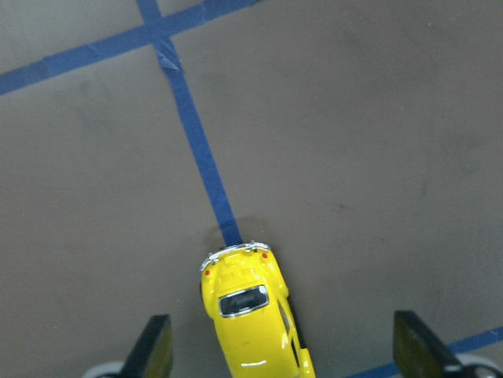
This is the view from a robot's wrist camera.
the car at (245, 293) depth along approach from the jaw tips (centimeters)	3
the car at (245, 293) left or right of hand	left
